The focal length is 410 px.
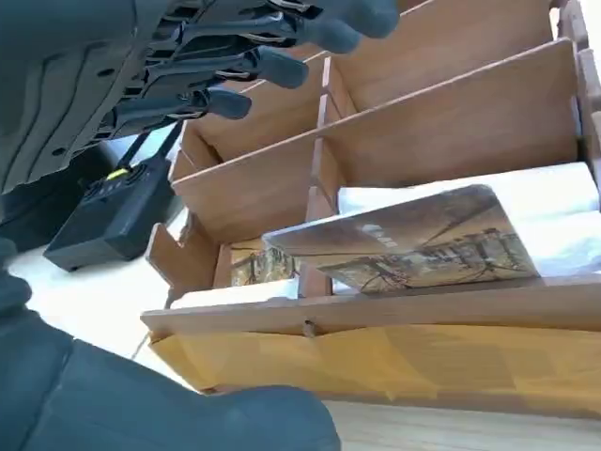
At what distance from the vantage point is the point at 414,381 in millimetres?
153

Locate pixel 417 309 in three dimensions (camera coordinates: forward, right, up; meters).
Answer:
(0.126, 0.036, -0.026)

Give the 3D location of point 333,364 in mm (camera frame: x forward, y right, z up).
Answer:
(163, 13, -55)

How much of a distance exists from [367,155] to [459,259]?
84 millimetres

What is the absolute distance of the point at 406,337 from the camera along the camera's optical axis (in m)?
0.136

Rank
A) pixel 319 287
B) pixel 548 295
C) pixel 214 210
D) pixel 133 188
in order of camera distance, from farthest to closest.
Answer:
pixel 133 188
pixel 214 210
pixel 319 287
pixel 548 295

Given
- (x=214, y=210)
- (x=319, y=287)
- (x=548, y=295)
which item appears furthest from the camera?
(x=214, y=210)

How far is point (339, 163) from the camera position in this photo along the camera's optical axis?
0.185m

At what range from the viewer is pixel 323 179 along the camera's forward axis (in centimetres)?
17.2

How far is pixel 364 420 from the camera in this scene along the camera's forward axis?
0.571 ft

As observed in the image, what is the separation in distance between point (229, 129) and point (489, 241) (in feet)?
0.593

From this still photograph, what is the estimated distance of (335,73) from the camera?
201mm

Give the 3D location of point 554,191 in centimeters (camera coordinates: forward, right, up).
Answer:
(14.0, 8.7, 1.2)

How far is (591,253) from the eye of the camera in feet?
0.389

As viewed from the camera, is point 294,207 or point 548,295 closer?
point 548,295

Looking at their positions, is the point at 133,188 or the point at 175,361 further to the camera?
the point at 133,188

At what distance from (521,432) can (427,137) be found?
0.376 feet

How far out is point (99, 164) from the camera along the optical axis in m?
0.731

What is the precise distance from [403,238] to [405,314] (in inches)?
1.56

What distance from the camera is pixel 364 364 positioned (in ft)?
0.510

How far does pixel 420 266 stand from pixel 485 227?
0.023m

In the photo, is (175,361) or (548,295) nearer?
(548,295)

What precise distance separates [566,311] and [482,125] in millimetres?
79
